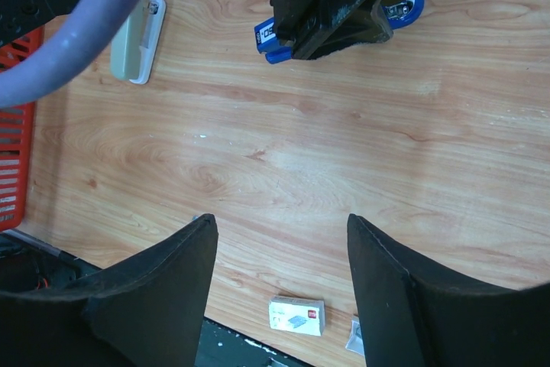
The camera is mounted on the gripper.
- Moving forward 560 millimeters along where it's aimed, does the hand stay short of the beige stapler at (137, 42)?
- No.
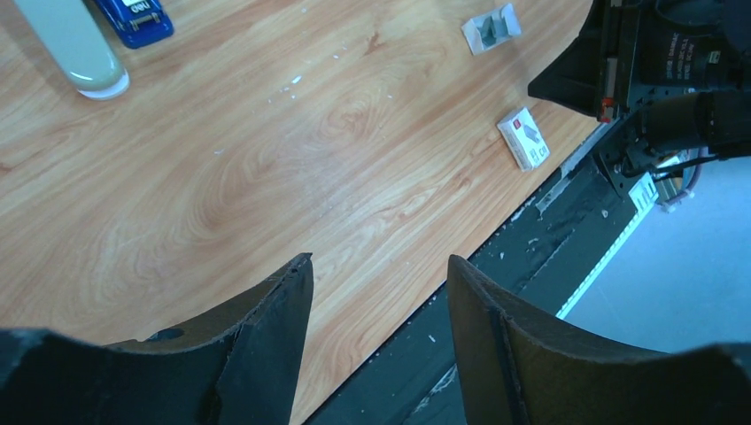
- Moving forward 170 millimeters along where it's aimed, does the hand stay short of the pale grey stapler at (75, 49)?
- No.
